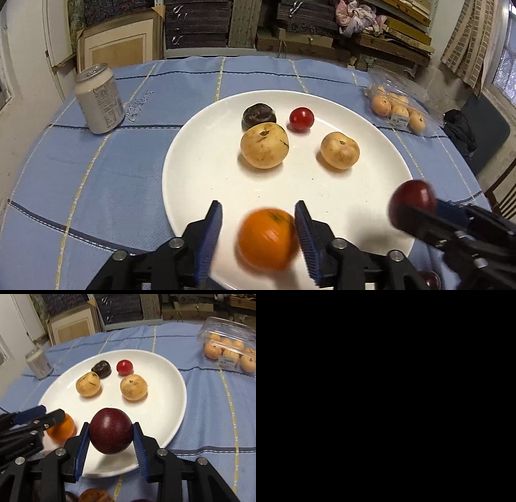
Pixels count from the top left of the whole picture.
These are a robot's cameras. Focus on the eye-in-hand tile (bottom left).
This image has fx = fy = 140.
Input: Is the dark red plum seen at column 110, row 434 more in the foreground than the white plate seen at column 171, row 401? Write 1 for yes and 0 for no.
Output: 1
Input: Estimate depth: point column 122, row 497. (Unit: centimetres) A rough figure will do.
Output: 13 centimetres.
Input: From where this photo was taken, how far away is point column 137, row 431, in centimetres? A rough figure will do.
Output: 11 centimetres.
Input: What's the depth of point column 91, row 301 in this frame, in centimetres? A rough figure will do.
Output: 96 centimetres.
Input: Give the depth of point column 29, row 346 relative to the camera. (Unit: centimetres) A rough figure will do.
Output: 109 centimetres.
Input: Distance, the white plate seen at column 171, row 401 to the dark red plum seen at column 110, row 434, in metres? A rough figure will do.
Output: 0.12 metres.
